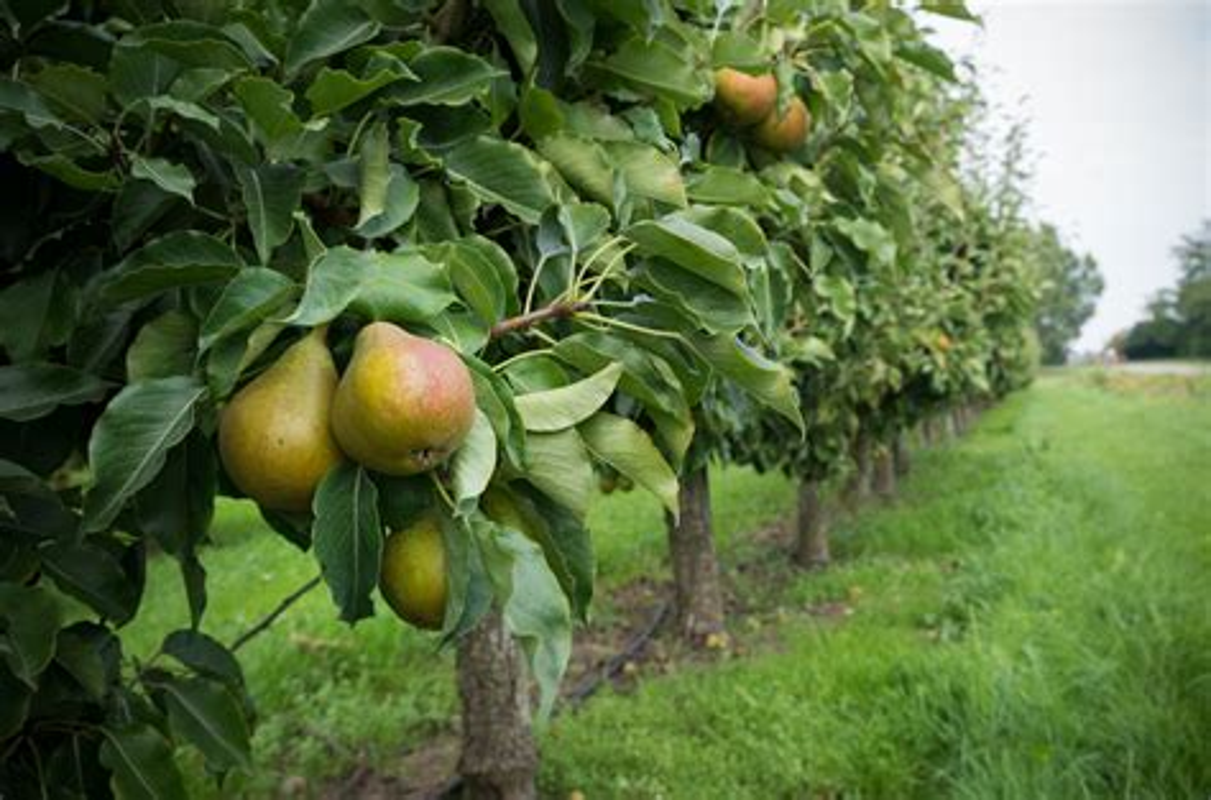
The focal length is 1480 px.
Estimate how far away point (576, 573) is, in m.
0.837
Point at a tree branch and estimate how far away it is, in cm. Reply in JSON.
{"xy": [537, 318], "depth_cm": 84.5}
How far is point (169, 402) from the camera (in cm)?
77.1
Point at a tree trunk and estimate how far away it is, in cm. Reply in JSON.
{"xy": [494, 716], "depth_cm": 167.7}
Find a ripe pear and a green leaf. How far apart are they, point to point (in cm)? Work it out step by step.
Ripe pear: pixel (284, 428), depth: about 76.5 cm
Green leaf: pixel (530, 607), depth: about 77.1 cm
Difference in the image plane: about 15.7 cm
Depth difference = 77.1 - 76.5 = 0.6 cm
Distance = sqrt(difference in the image plane^2 + depth difference^2) = sqrt(15.7^2 + 0.6^2) = 15.7 cm
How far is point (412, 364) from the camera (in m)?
0.746
